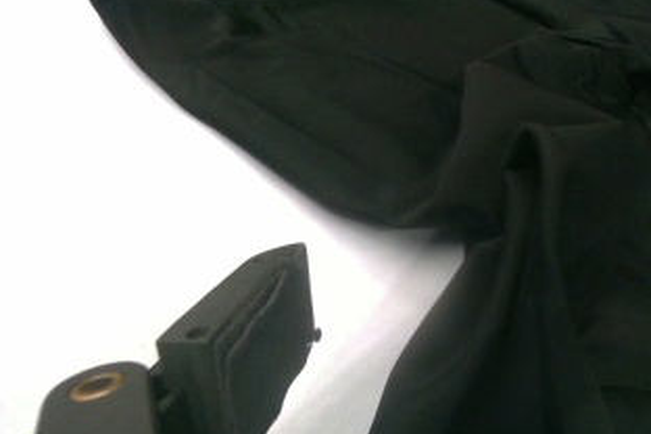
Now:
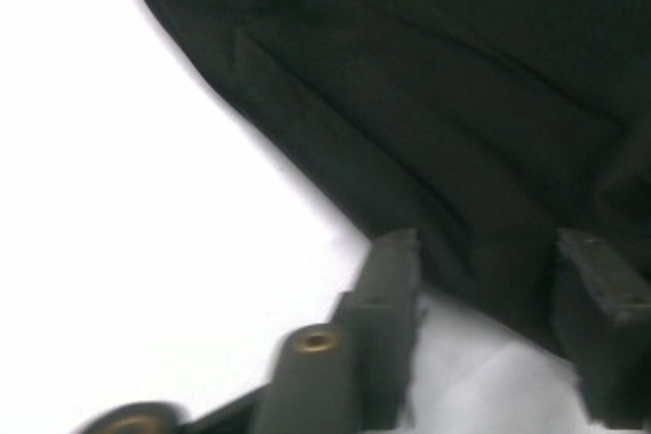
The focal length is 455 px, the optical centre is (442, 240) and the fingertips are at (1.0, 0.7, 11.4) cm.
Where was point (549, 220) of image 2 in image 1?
[425, 161]
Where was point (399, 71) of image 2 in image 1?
[314, 82]
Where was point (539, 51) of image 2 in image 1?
[416, 55]
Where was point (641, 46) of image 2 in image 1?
[495, 42]
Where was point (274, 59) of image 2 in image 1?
[224, 85]
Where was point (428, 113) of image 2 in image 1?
[337, 106]
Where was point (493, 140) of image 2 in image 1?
[384, 118]
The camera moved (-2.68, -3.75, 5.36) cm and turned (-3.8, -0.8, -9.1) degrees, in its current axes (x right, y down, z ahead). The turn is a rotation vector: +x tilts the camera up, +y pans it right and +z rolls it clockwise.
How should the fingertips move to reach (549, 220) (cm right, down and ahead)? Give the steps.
Match in image 1: (425, 161)
Lens distortion: small
Corrected for the turn = (425, 161) rotated by (3.8, 0.8, 9.1) degrees = (446, 128)
Parallax in x = 446 - 549 = -103 px
Pixels from centre = 446 - 442 = 4 px
Depth = (focal length · move right - pixels from centre · move ahead) / parallax = (455 · (-2.68) - 4 · 5.36) / (-103) = (-1219.4 - 21.44) / (-103) = -1240.84 / (-103) = 12.0 cm
Right of the camera = (x - centre x) · depth / focal length = (549 - 442) · 12.0 / 455 = 2.8 cm
Down from the camera = (y - centre y) · depth / focal length = (220 - 240) · 12.0 / 455 = -0.5 cm
From the fingertips = (right, down, depth) - fingertips = (2.8, -0.5, 12.0) - (1.0, 0.7, 11.4) = (1.8, -1.2, 0.6) cm
Would the fingertips close on that exact spot? maybe
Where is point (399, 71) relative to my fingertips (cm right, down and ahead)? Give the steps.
Match in image 1: (314, 82)
Lens distortion: small
Corrected for the turn = (314, 82) rotated by (3.8, 0.8, 9.1) degrees = (347, 30)
Parallax in x = 347 - 399 = -52 px
Pixels from centre = 347 - 442 = -95 px
Depth = (focal length · move right - pixels from centre · move ahead) / parallax = (455 · (-2.68) - (-95) · 5.36) / (-52) = (-1219.4 - (-509.2)) / (-52) = -710.2 / (-52) = 13.7 cm
Right of the camera = (x - centre x) · depth / focal length = (399 - 442) · 13.7 / 455 = -1.3 cm
Down from the camera = (y - centre y) · depth / focal length = (71 - 240) · 13.7 / 455 = -5.1 cm
From the fingertips = (right, down, depth) - fingertips = (-1.3, -5.1, 13.7) - (1.0, 0.7, 11.4) = (-2.3, -5.8, 2.3) cm
Would the fingertips close on that exact spot? no
